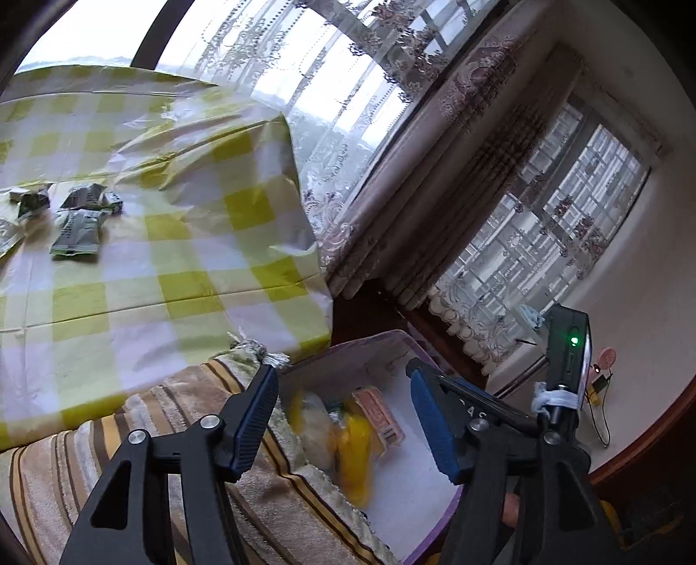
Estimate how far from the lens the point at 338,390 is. Roughly 42.2 cm from the viewpoint.
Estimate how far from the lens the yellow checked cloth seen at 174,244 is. Roughly 25.5 cm from the viewpoint.
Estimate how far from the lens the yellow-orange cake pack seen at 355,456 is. Roughly 29.1 cm from the viewpoint.
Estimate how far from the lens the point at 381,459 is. Roughly 36.1 cm from the viewpoint.
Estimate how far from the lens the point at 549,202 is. Roughly 124.3 cm from the viewpoint.
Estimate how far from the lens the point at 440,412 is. Roughly 8.2 cm from the viewpoint.
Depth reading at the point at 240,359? The camera is 18.4 cm from the point at 240,359.
